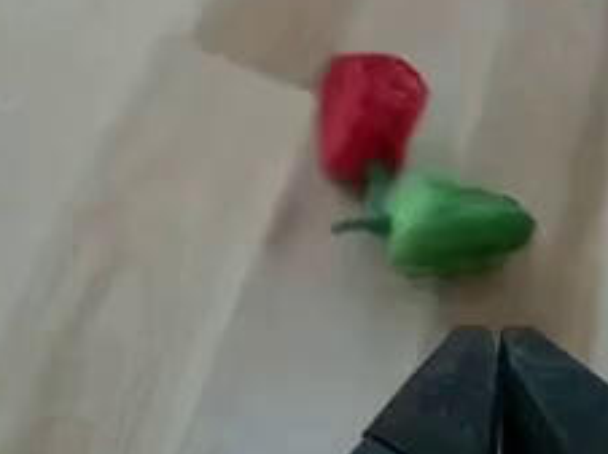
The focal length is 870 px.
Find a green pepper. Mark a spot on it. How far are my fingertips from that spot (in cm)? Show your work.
Where the fingertips would meet: at (503, 372), depth ≈ 11.0 cm
Green pepper: at (456, 227), depth ≈ 20.5 cm
Forward = object depth − fingertip depth = 20.5 − 11.0 = 9.5 cm
Right of the fingertips ≈ -0.2 cm
Down from the fingertips ≈ -1.7 cm
Straight-line distance = √(forward² + right² + down²) = √(9.5² + (-0.2)² + (-1.7)²) = 9.7 cm
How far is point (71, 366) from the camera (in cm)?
17.7
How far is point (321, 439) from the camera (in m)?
0.187
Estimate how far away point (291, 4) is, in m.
0.253
